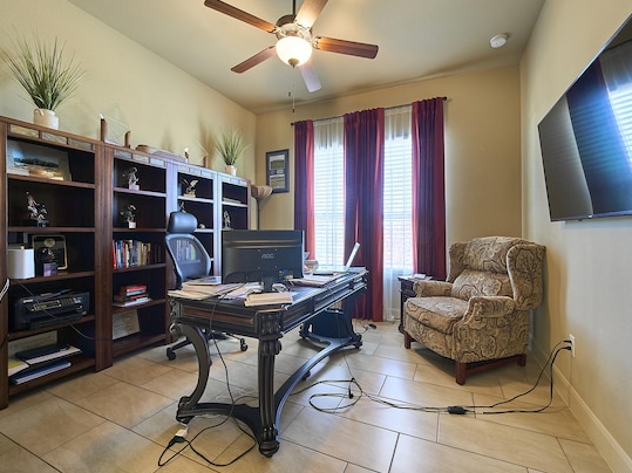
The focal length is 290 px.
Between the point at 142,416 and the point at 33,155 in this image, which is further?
the point at 33,155

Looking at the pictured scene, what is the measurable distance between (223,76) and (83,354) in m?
3.15

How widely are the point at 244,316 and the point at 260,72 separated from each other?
2.96m

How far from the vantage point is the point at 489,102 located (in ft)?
10.2

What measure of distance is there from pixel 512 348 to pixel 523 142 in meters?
2.10

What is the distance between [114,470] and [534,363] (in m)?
2.91

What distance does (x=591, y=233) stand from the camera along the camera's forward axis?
1522 mm

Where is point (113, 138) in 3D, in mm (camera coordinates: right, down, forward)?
(-1816, -883, 2673)

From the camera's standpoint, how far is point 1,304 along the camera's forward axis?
1.88 meters

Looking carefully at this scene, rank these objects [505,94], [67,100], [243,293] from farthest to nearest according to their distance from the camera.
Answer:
[505,94] → [67,100] → [243,293]

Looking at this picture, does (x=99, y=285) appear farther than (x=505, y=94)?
No

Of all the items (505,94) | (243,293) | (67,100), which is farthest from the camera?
(505,94)

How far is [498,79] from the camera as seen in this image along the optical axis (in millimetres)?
3082

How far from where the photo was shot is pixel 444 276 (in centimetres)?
326

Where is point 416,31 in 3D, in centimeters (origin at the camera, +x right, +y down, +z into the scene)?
(94, -189, 258)

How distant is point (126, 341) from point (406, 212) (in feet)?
10.5

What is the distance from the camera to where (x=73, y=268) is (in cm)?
242

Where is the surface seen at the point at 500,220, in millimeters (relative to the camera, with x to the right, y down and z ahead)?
(2065, -177, 3095)

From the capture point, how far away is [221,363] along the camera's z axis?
2.46m

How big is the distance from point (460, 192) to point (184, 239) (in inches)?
117

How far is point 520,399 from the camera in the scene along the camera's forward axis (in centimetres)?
183

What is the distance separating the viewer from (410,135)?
3.44 m
